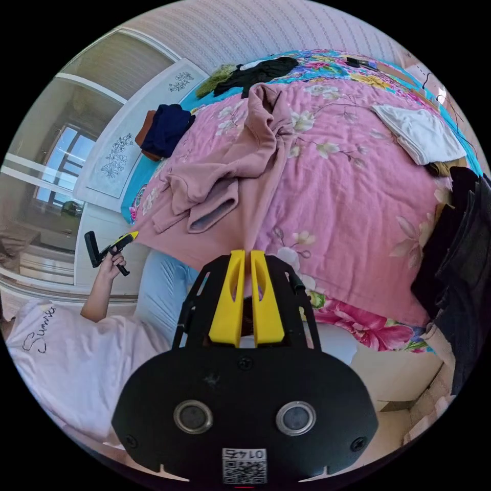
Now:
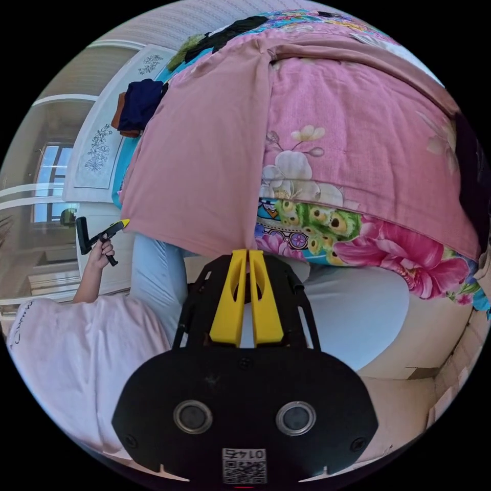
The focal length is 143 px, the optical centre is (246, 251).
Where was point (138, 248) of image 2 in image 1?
[148, 272]
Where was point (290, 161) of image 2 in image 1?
[287, 255]
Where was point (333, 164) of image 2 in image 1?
[313, 264]
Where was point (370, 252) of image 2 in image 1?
[329, 316]
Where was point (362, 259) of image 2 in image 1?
[323, 319]
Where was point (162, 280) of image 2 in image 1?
[169, 307]
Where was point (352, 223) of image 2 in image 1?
[319, 299]
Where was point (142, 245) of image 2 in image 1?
[152, 270]
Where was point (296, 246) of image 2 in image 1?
hidden
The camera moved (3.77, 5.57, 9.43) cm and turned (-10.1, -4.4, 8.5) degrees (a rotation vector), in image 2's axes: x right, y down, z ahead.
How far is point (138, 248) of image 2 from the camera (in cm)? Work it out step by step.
Same point in image 1: (148, 272)
Lens distortion: too large to triangulate
Estimated depth ≈ 36.6 cm
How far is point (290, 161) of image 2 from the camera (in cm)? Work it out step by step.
Same point in image 1: (287, 255)
Lens distortion: too large to triangulate
Estimated depth ≈ 14.1 cm
